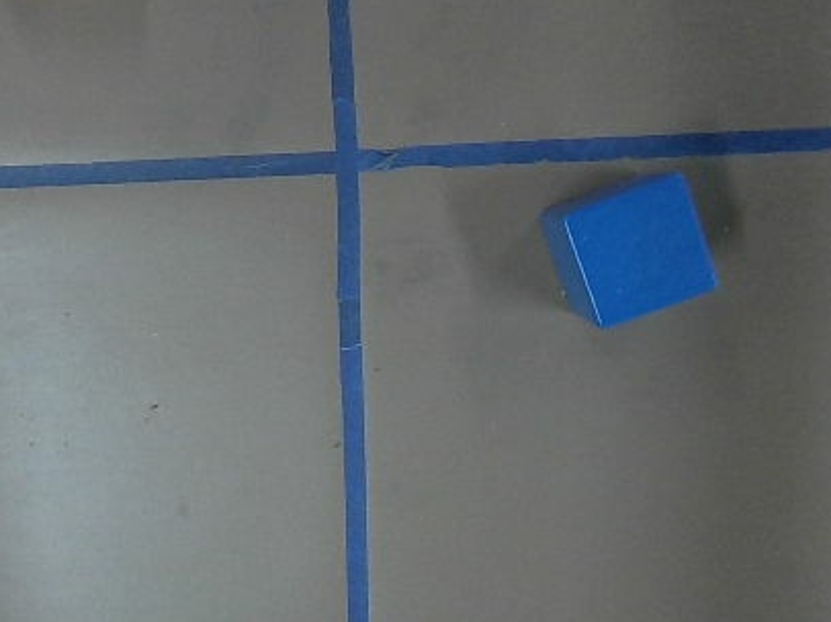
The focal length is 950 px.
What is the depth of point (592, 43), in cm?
41.0
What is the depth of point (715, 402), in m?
0.432
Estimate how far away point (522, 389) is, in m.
0.437
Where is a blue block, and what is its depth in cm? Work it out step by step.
Location: (627, 244)
Endpoints: (560, 273), (699, 227)
Size in the image = sqrt((699 - 560)^2 + (273 - 227)^2) = 146 px
Real size ≈ 5.7 cm
Depth = focal length * real size / size in the image = 950 * 5.7 / 146 = 37.1 cm
